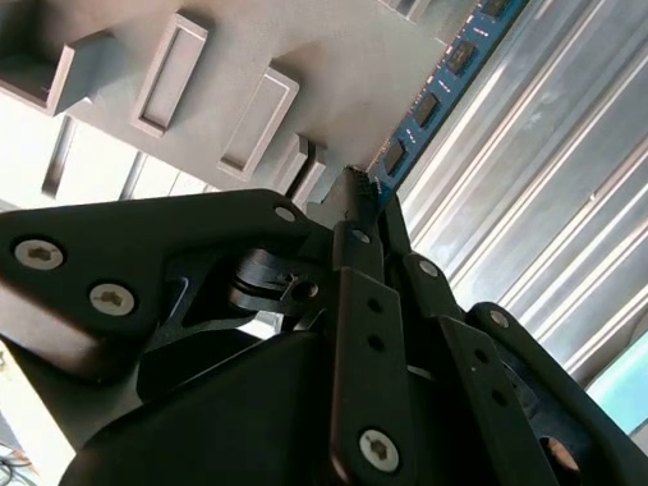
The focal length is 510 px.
depth from camera for the surface at (371, 445) -> 6.7 cm
depth from camera for the surface at (272, 4) -> 23.1 cm
depth from camera for the surface at (399, 85) -> 25.1 cm
depth from camera for the surface at (630, 267) -> 31.8 cm
depth from camera for the surface at (445, 63) -> 15.4 cm
